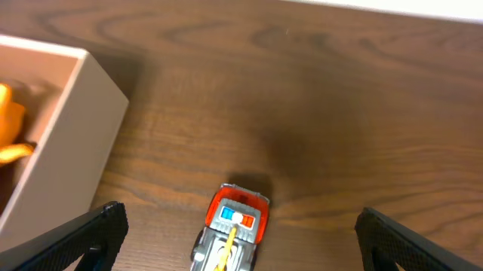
**Tell me the along-axis distance from the gripper's tips to the car near column 238, row 206. Report lengths in cm. Round it.**
10

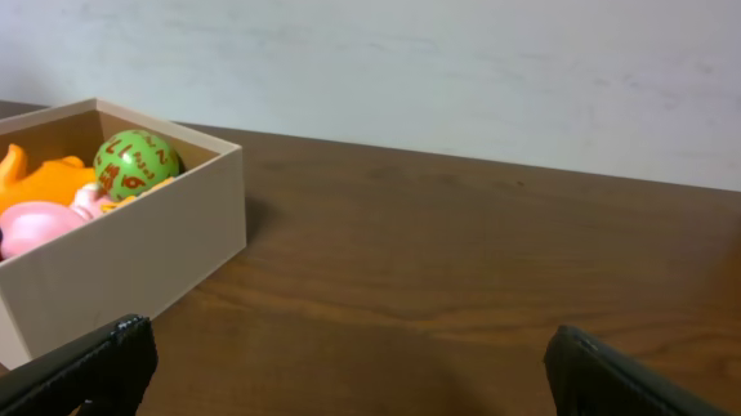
**Tell me the along-axis distance from the gripper's tips to the pink toy near column 34, row 222. Report lengths in cm. Round it.**
18

